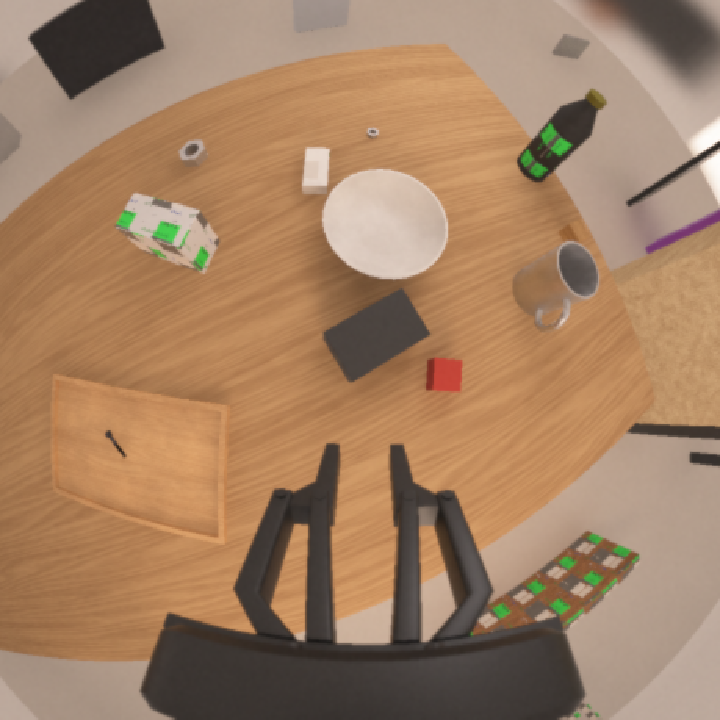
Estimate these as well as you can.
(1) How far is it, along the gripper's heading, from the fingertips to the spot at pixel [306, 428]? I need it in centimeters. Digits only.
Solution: 19.2
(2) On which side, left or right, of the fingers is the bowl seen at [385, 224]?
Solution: right
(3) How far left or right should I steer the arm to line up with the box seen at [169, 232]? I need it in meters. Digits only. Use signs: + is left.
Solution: 0.213
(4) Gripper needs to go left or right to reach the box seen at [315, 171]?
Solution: left
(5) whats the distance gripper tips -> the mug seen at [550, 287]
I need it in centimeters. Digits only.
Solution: 32.6
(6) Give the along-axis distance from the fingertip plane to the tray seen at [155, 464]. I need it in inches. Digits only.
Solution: 5.5
